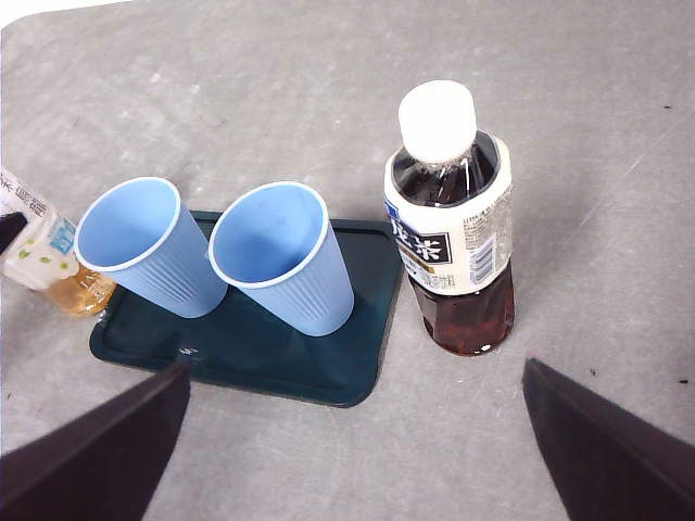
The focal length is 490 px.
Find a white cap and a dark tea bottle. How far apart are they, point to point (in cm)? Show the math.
White cap: pixel (436, 113), depth ≈ 20.3 cm
Dark tea bottle: pixel (447, 181), depth ≈ 21.2 cm
Difference across the image ≈ 2.8 cm
Depth difference = 21.2 − 20.3 = 0.9 cm
Straight-line distance = √(difference across the image² + depth difference²) = √(2.8² + 0.9²) = 2.9 cm
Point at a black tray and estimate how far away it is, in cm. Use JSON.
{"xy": [237, 346], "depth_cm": 40.2}
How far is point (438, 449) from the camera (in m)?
0.33
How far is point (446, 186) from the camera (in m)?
0.21
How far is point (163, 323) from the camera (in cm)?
43.2
